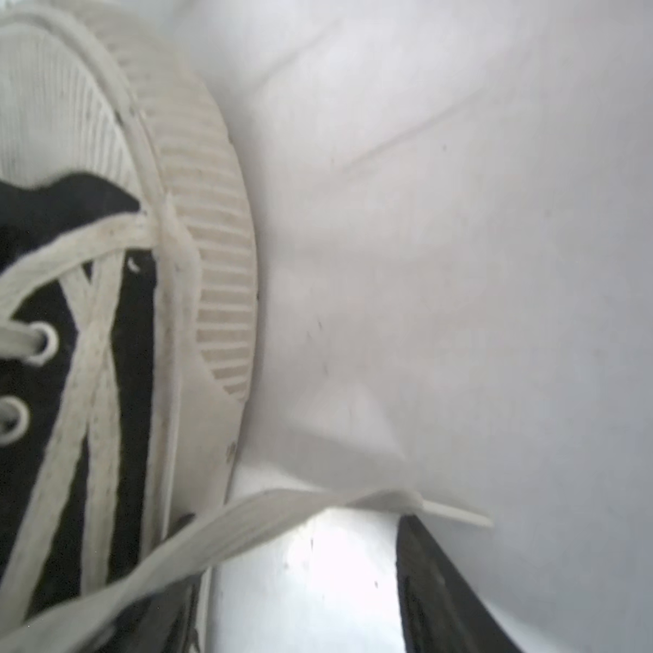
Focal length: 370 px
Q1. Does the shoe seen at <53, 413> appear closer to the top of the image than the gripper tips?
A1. yes

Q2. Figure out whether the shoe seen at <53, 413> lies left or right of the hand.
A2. left

